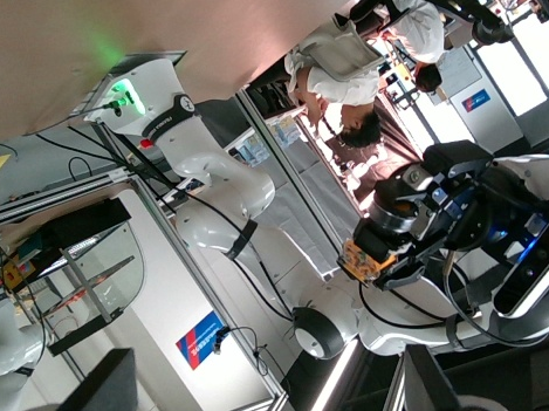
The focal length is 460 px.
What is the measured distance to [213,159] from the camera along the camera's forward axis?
95.1cm

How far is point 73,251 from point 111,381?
72.15 inches

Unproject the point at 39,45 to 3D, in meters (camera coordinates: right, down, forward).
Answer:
(-0.349, -0.239, 0.680)

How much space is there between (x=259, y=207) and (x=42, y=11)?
54.1cm

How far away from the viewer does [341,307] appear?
0.826 meters

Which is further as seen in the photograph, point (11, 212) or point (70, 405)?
point (11, 212)

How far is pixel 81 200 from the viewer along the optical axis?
1.745 m

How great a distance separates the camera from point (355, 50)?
2.313m

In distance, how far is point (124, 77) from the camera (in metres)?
0.902

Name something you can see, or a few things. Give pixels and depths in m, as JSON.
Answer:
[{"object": "orange switch", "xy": [363, 262], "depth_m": 0.512}]

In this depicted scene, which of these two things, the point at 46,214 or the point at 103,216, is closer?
the point at 46,214

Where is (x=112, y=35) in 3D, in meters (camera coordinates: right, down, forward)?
(-0.276, -0.291, 0.778)

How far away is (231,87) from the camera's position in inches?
59.88

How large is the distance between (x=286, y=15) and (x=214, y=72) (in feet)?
0.835

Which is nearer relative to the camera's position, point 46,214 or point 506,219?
point 506,219

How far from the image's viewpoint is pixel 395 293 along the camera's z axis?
76.1cm

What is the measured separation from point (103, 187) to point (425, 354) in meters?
1.766

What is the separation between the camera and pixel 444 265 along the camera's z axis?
1.609 ft
